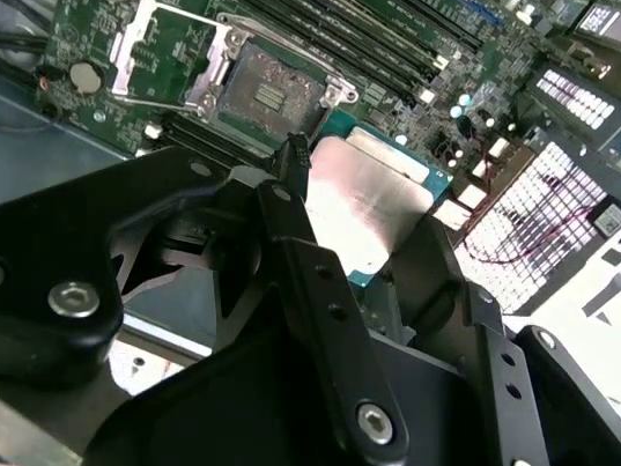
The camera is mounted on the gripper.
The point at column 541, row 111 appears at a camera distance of 11.4 in.
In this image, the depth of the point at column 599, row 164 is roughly 9.0 in.
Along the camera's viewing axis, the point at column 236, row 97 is 12.3 in out.
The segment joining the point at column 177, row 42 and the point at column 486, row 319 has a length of 10.7 in.
